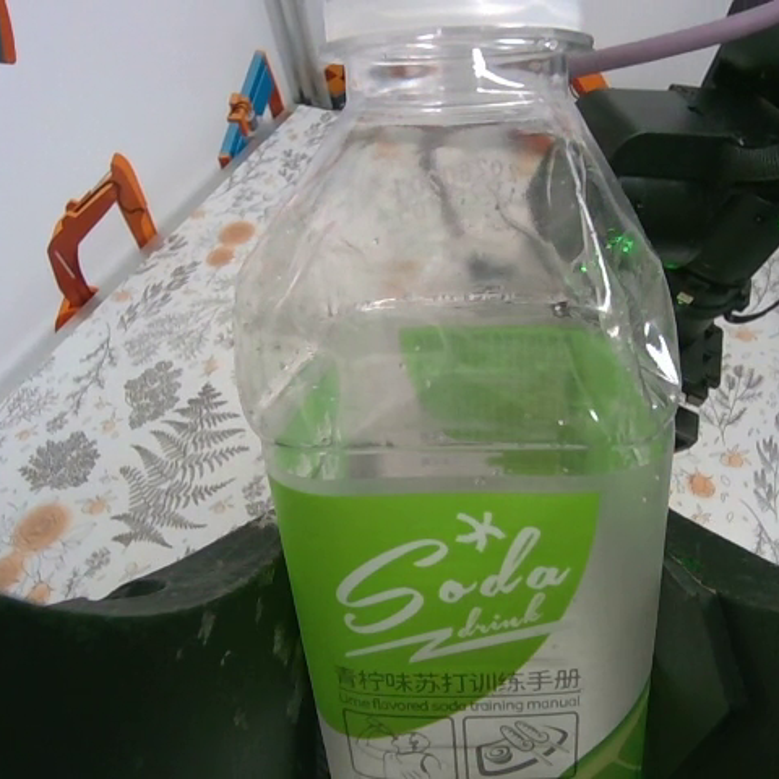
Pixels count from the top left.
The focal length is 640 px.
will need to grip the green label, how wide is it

0.034 m

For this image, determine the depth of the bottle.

0.071 m

